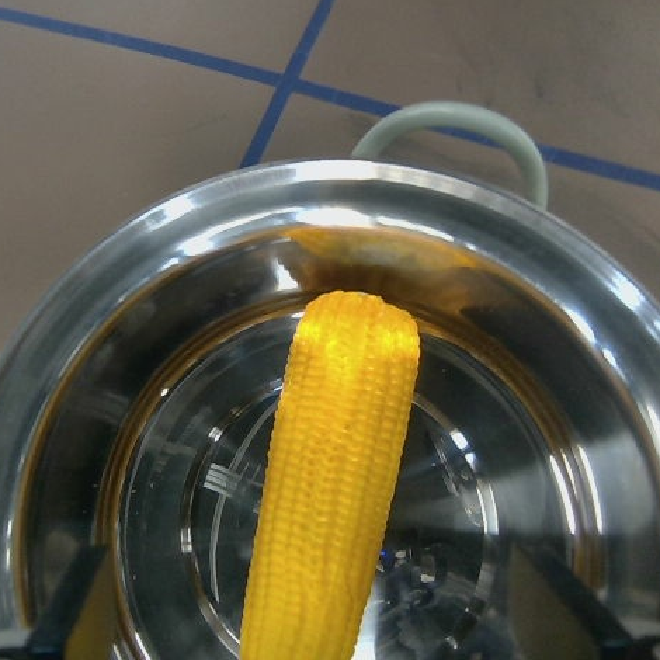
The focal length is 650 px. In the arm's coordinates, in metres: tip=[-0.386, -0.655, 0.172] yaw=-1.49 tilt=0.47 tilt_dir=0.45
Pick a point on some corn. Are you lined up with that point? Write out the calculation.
Corn: at (340, 429)
Going straight down, the gripper lands at: (328, 554)
Error right in the image ≈ 0.007 m
Error up in the image ≈ 0.044 m
Image right, in the arm's axes = (cos(yaw), sin(yaw)) = (cos(-1.49), sin(-1.49)) = (0.081, -0.997)
Image up, in the arm's axes = (-sin(yaw), cos(yaw)) = (0.997, 0.081)
Move = error right × image right + error up × image up = 0.007 × (0.081, -0.997) + 0.044 × (0.997, 0.081) = (0.044, -0.003) m
Target = tip + move = (-0.386, -0.655) + (0.044, -0.003) = (-0.342, -0.658) m
Distance to move = √(0.044² + (-0.003)²) = 0.044 m
Lined up (within 0.02 m)? 0.044 ≥ 0.02, so no
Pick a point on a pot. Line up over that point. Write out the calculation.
Pot: at (118, 434)
Going straight down, the gripper lands at: (328, 554)
Error right in the image ≈ -0.086 m
Error up in the image ≈ 0.047 m
Image right, in the arm's axes = (cos(yaw), sin(yaw)) = (cos(-1.49), sin(-1.49)) = (0.081, -0.997)
Image up, in the arm's axes = (-sin(yaw), cos(yaw)) = (0.997, 0.081)
Move = error right × image right + error up × image up = -0.086 × (0.081, -0.997) + 0.047 × (0.997, 0.081) = (0.040, 0.090) m
Target = tip + move = (-0.386, -0.655) + (0.040, 0.090) = (-0.346, -0.565) m
Distance to move = √(0.040² + 0.090²) = 0.098 m
Lined up before the move (within 0.02 m)? 0.098 ≥ 0.02, so no
